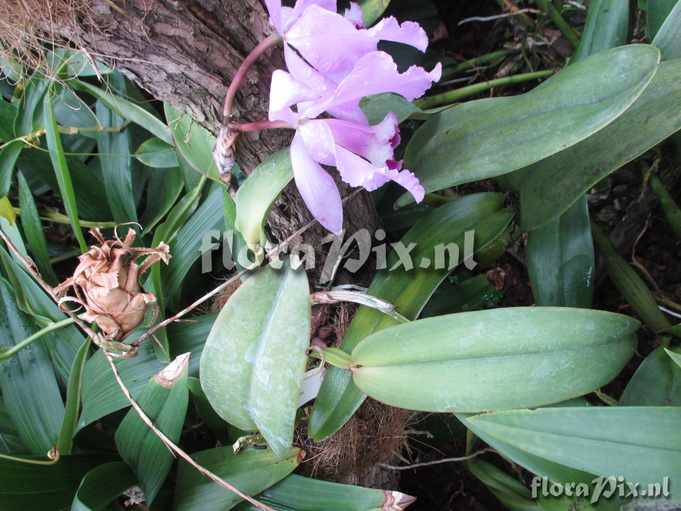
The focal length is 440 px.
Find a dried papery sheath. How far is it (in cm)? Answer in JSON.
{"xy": [114, 283], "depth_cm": 26.8}
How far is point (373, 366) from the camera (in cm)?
25.5
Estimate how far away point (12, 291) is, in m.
0.388
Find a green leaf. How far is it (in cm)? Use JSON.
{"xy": [494, 358], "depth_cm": 23.8}
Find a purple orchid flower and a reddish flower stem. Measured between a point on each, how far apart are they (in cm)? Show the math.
Purple orchid flower: pixel (344, 130), depth ≈ 22.2 cm
Reddish flower stem: pixel (245, 69), depth ≈ 22.2 cm
Difference in the image plane ≈ 5.8 cm
Depth difference = 22.2 - 22.2 = 0.0 cm
Total distance = sqrt(difference in the image plane^2 + depth difference^2) = sqrt(5.8^2 + 0.0^2) = 5.8 cm
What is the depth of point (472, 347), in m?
0.241
